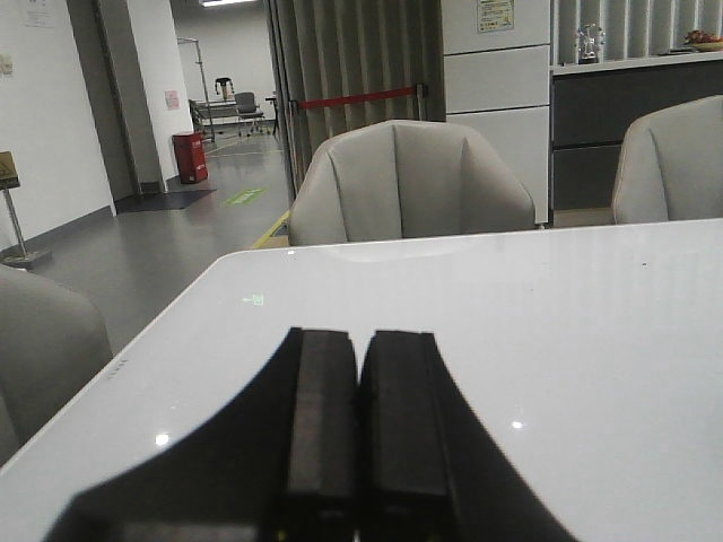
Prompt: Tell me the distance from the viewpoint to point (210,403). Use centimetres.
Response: approximately 49.9 centimetres

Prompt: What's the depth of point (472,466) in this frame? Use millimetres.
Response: approximately 76 millimetres

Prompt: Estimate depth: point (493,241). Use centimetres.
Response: approximately 86.5 centimetres

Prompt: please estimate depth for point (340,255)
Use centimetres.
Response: approximately 87.3 centimetres

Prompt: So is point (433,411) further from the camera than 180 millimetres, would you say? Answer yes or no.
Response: no

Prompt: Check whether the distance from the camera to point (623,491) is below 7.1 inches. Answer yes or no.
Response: no

